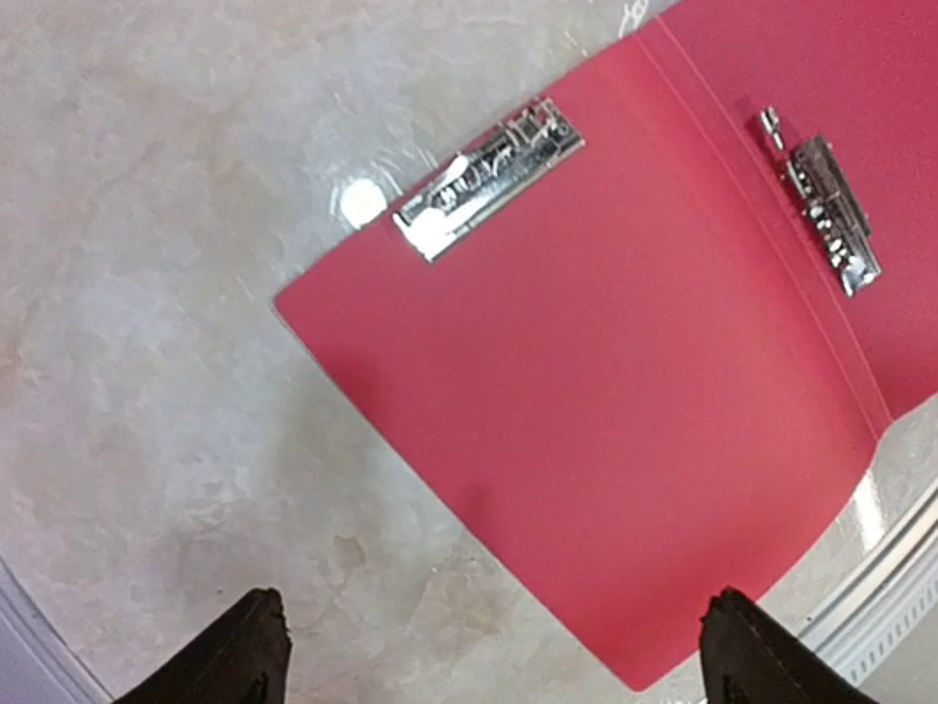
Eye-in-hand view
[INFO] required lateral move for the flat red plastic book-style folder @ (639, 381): right
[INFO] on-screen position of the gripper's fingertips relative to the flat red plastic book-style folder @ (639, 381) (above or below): below
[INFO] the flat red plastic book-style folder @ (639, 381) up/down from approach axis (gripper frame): down by 7.0 centimetres
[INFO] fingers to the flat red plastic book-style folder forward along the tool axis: 20.0 centimetres
